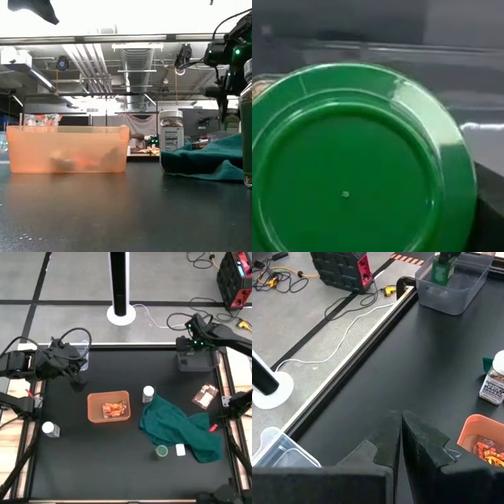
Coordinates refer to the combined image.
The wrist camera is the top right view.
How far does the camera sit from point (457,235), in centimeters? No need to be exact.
8 centimeters
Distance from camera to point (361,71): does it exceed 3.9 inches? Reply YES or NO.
NO
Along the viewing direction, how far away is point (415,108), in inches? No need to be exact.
3 inches
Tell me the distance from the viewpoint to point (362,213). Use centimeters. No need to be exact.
7 centimeters
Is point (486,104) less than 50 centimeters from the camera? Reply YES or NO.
YES
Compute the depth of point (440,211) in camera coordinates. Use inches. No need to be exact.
3 inches
